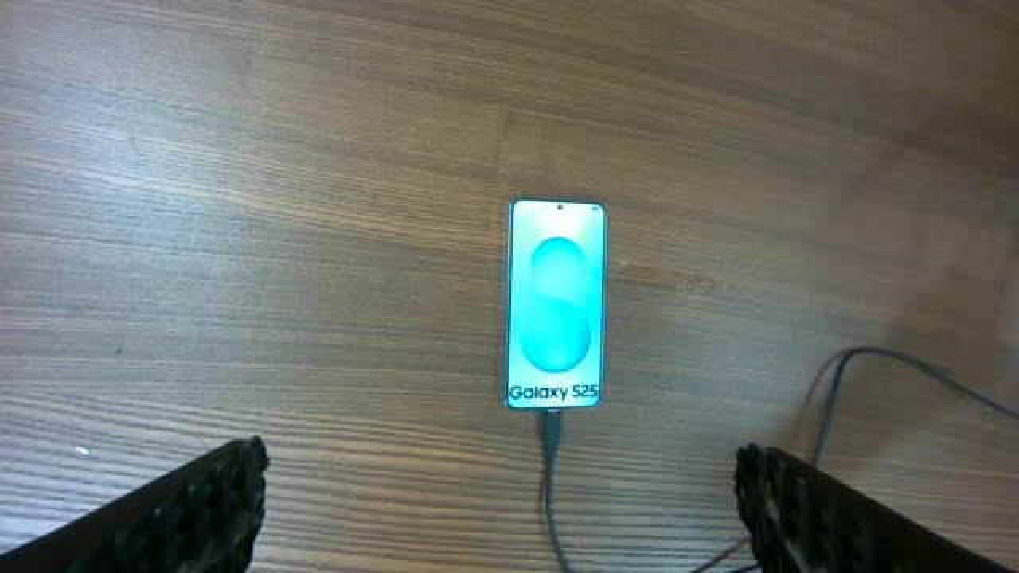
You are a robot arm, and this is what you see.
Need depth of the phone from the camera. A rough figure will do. ~36 centimeters
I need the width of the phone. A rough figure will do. ~7 centimeters
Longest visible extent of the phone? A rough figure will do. ~14 centimeters
